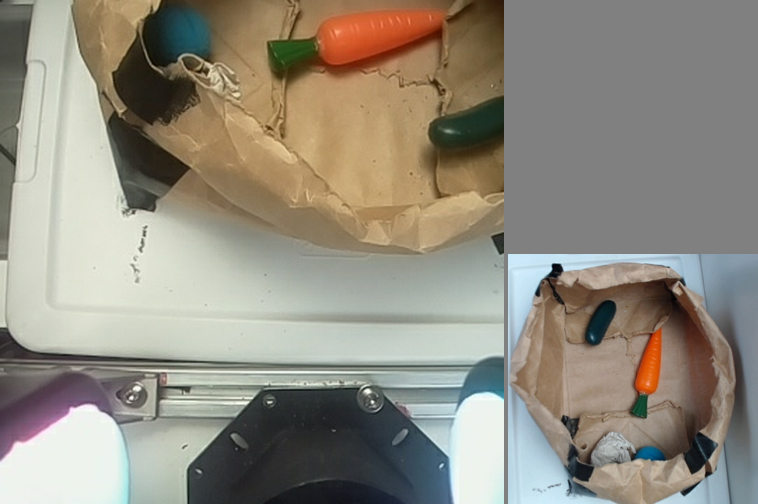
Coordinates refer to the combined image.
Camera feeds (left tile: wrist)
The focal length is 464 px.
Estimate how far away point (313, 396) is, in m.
0.259
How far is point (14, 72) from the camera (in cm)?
34.0
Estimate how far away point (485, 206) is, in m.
0.163
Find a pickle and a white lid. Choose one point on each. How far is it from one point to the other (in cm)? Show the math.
Pickle: pixel (476, 123), depth ≈ 25.8 cm
White lid: pixel (306, 288), depth ≈ 27.6 cm
Difference across the image ≈ 13.5 cm
Depth difference = 27.6 - 25.8 = 1.8 cm
Straight-line distance = sqrt(difference across the image^2 + depth difference^2) = sqrt(13.5^2 + 1.8^2) = 13.6 cm
